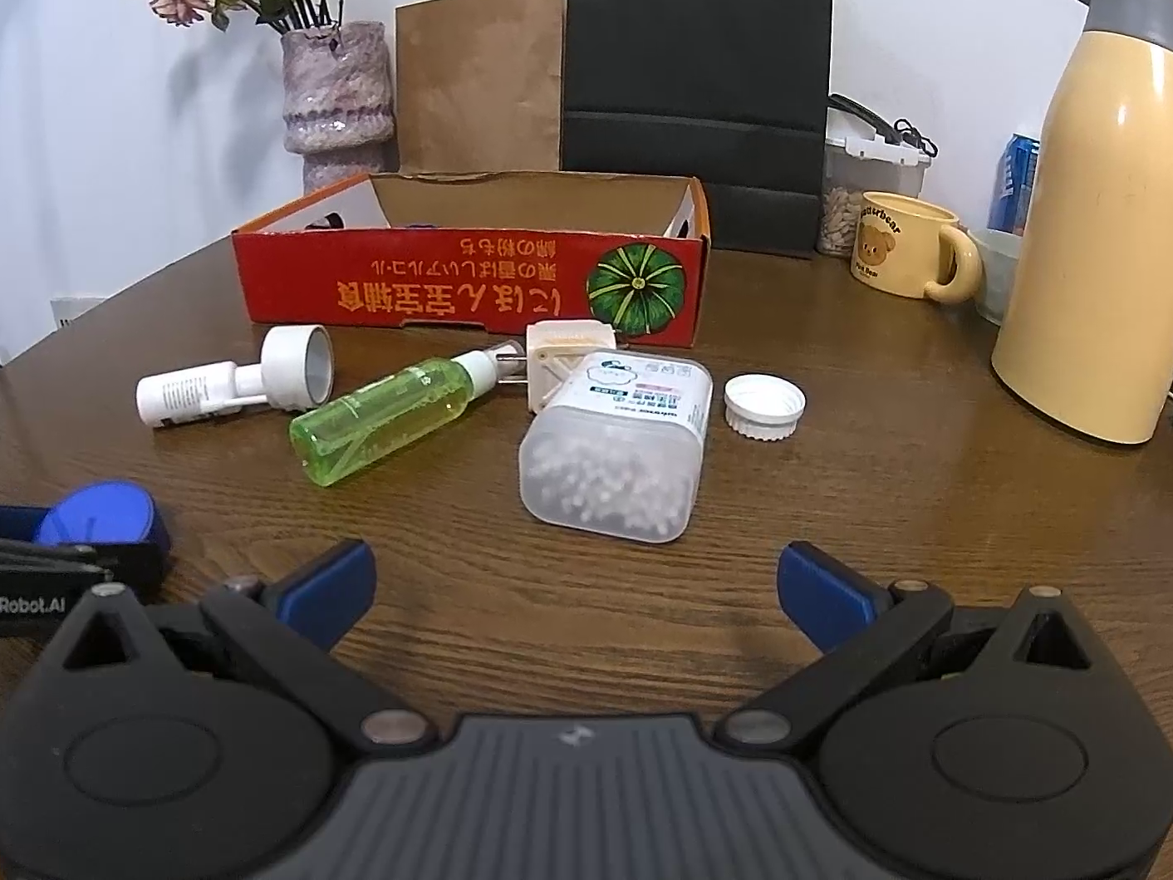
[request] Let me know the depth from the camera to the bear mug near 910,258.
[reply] Approximately 47.4 centimeters
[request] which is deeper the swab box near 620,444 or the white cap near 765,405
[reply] The white cap
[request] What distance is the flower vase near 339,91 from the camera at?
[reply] Approximately 58.3 centimeters
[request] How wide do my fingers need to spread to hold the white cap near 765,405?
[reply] Approximately 4.0 centimeters
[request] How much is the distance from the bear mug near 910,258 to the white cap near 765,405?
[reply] Approximately 29.7 centimeters
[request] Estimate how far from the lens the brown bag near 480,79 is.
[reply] Approximately 60.0 centimeters
